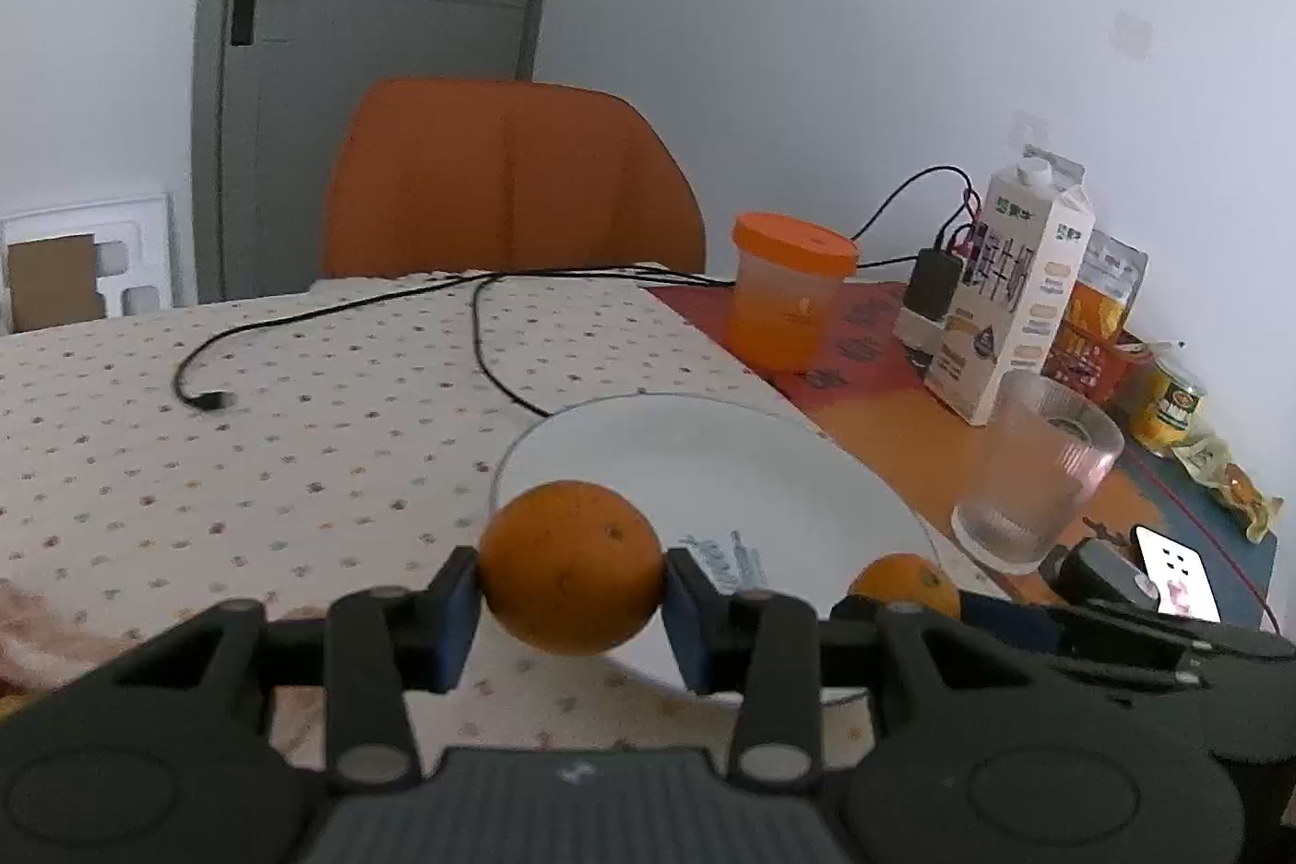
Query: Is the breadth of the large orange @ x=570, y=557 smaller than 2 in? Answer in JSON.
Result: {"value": true}
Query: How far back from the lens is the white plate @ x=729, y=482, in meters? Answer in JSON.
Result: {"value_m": 0.356}
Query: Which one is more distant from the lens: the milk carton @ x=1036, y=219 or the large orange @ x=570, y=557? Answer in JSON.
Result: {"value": "milk carton"}
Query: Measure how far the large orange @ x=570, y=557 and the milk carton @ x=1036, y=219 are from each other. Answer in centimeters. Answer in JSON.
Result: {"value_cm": 47.5}
